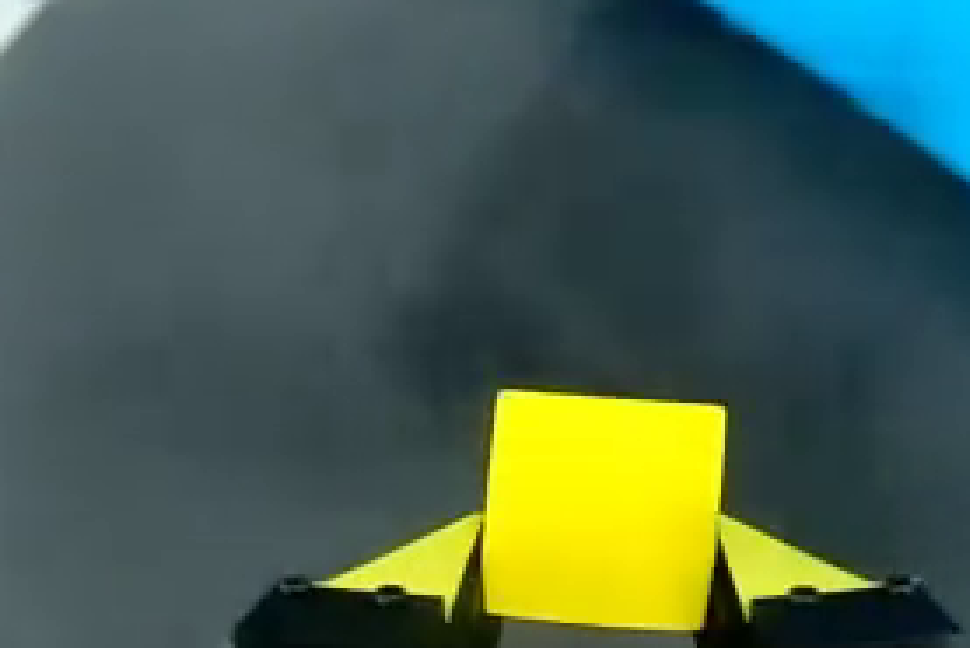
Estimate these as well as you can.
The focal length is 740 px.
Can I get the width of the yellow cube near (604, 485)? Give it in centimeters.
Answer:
Approximately 3.4 cm.
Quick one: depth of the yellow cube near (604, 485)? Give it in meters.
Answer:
0.106 m.
